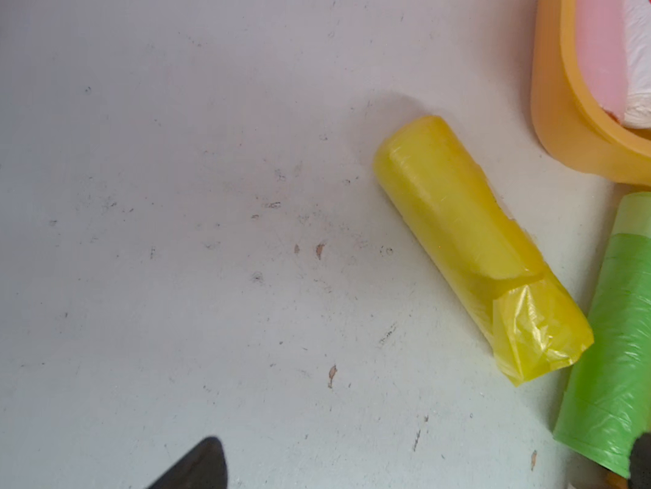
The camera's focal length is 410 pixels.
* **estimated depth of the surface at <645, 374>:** 18.2 cm.
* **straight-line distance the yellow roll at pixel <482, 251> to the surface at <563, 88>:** 9.0 cm.
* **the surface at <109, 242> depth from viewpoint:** 24.0 cm.
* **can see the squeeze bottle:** No.
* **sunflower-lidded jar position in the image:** Not in the image.
